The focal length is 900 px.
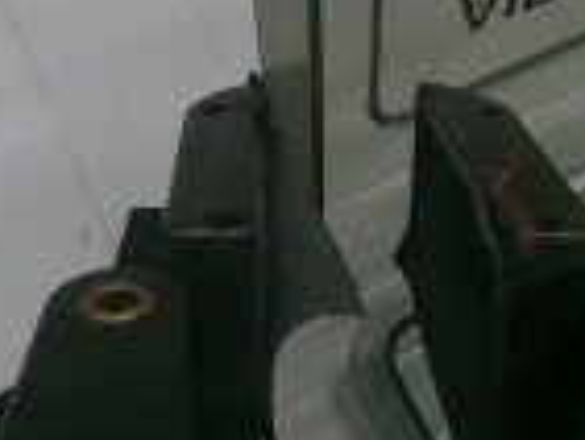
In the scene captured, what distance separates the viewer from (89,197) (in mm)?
145

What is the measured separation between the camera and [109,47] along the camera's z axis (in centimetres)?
15.3

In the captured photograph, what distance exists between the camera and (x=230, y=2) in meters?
0.159

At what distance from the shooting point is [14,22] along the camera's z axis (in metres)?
0.151

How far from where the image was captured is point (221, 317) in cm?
7.6

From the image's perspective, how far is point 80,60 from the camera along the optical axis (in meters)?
0.151

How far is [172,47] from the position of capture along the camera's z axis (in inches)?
6.08

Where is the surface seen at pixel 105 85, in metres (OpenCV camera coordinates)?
(-0.032, -0.023, 0.151)

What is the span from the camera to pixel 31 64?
149 mm

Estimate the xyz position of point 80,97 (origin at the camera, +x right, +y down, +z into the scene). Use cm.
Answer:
(-3.6, -2.1, 14.9)

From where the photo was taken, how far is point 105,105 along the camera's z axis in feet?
0.491
